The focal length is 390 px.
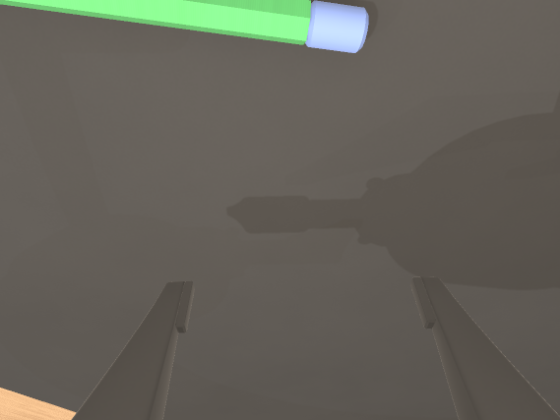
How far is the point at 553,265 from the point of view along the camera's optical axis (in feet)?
0.538

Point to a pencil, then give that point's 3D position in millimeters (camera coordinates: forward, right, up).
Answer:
(181, 7), at (84, -21, 44)

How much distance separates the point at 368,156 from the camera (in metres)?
0.124

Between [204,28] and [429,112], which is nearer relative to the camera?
[204,28]

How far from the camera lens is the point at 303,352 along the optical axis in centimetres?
21.5

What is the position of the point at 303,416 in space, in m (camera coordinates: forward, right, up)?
(0.283, 0.017, -0.152)

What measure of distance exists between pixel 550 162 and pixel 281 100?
3.59 inches

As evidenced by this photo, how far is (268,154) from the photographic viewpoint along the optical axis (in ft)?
0.402

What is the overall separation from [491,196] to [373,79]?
66mm

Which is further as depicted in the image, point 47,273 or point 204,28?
point 47,273

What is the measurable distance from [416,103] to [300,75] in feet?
0.115

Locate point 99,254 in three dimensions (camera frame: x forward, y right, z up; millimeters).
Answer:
(154, -72, -18)

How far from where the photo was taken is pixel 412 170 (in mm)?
128

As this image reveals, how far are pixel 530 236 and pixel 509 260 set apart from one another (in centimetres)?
1.5

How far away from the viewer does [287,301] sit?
18.0 centimetres

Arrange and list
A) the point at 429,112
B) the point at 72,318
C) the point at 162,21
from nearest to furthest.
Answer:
the point at 162,21 → the point at 429,112 → the point at 72,318

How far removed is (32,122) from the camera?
11.3cm

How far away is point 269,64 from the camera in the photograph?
103mm
